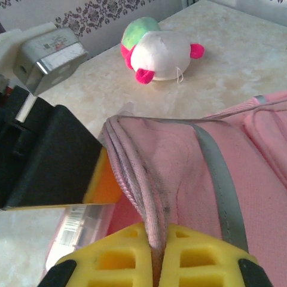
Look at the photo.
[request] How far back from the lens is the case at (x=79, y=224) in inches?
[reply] 6.2 inches.
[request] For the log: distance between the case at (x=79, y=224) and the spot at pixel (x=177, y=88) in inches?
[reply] My estimate is 14.5 inches.
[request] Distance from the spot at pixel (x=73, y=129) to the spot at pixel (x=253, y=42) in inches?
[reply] Approximately 19.5 inches.
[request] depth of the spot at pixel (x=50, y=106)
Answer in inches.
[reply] Maybe 5.4 inches.
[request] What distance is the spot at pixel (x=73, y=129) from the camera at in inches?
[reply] 5.4 inches.
